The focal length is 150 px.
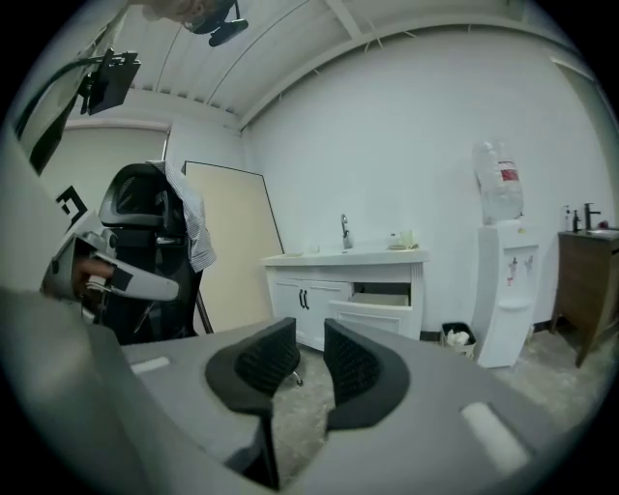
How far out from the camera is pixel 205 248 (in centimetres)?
35.7

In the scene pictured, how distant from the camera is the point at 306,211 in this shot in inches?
53.00

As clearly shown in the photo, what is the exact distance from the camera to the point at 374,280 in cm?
62.0

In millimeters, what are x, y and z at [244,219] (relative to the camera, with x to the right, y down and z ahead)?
(-639, -255, 1317)

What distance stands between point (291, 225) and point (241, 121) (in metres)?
1.806

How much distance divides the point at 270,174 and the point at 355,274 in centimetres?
149.1

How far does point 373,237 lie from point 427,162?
646 mm

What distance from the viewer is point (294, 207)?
55.96 inches

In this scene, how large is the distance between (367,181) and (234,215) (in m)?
1.167

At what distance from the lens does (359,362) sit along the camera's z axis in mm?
66

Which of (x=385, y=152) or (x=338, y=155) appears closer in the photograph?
(x=385, y=152)

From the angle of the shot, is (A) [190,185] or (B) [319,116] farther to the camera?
(B) [319,116]

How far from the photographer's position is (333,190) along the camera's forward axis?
116.1cm

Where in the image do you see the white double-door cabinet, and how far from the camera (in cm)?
(302, 304), 88.4 cm

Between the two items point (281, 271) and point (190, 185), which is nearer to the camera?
point (190, 185)

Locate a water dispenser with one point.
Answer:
[502, 289]

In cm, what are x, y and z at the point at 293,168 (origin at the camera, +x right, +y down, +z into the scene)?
(-17.5, -78.8, 136.9)

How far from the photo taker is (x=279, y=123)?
140.8 centimetres

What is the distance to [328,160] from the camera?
1145mm
